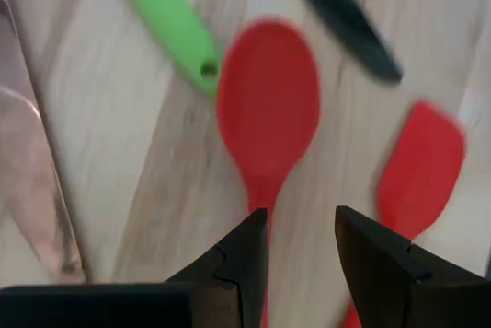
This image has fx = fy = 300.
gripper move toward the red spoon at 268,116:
Left: 1.2 centimeters; up: 3.4 centimeters; forward: 1.8 centimeters.
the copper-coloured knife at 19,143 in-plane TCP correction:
Left: 10.3 centimeters; up: 2.6 centimeters.
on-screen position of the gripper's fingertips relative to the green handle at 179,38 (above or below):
Below.
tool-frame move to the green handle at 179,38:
Left: 4.5 centimeters; up: 6.2 centimeters; forward: 2.4 centimeters.
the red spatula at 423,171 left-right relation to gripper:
Right.
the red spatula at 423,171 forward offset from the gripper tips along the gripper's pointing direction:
3.5 centimeters.
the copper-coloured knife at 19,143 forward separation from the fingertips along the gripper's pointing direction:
0.8 centimeters.
